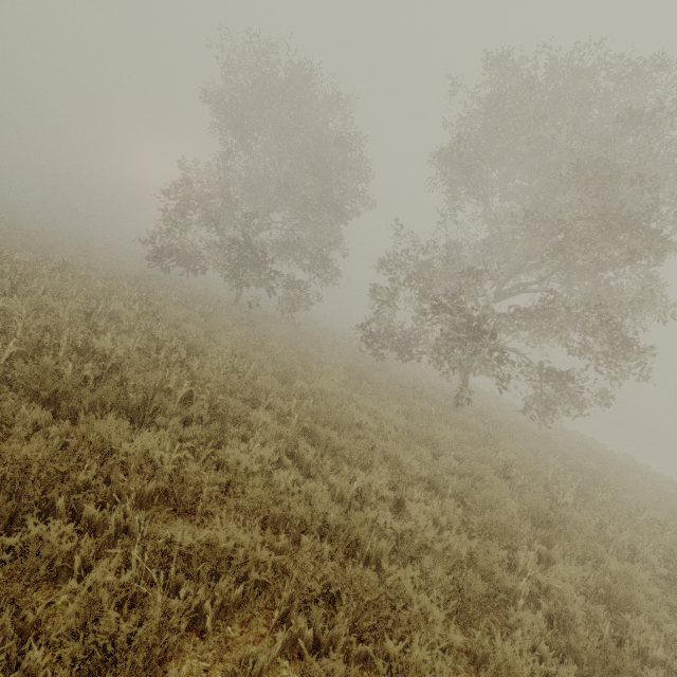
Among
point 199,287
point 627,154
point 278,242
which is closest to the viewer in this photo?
point 627,154

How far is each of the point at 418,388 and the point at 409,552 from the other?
11812 millimetres

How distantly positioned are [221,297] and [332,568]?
2131 cm

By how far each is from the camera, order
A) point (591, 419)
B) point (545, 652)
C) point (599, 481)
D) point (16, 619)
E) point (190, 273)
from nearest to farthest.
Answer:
point (16, 619), point (545, 652), point (599, 481), point (190, 273), point (591, 419)

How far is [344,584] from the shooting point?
3.36 metres

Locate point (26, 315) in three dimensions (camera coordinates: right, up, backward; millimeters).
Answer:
(-5709, 417, -6203)

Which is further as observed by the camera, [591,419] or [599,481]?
[591,419]

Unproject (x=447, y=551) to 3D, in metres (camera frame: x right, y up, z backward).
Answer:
(1.34, -2.61, -4.14)

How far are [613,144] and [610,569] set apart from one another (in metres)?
12.6

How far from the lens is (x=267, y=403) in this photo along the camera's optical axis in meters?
6.73

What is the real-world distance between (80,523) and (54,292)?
8472mm

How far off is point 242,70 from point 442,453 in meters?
20.5

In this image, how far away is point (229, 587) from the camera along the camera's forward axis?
9.14 feet

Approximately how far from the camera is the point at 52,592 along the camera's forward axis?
2572 millimetres

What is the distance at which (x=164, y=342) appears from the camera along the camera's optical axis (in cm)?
820

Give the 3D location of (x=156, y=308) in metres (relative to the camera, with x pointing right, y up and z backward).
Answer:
(-6.01, 0.99, -11.15)

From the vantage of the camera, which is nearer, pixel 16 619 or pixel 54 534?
pixel 16 619

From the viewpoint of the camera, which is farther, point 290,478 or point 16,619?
point 290,478

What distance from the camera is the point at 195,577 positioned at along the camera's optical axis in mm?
2803

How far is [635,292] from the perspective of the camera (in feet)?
35.5

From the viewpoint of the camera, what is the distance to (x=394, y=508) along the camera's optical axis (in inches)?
207

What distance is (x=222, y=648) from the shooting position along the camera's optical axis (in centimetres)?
262
